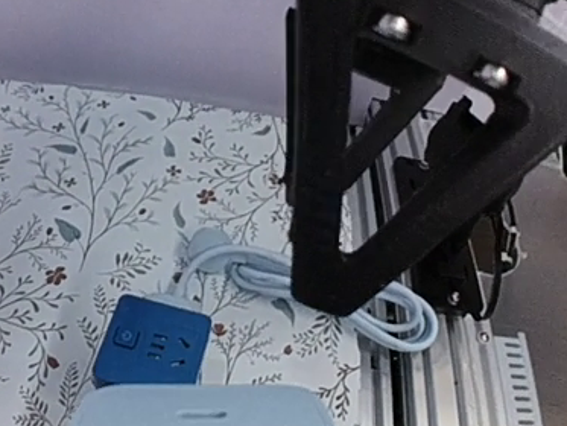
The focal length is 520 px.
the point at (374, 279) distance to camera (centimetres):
11.2
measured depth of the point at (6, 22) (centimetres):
57.1
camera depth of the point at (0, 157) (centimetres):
46.9
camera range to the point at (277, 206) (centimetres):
50.5
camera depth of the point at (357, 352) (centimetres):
41.5
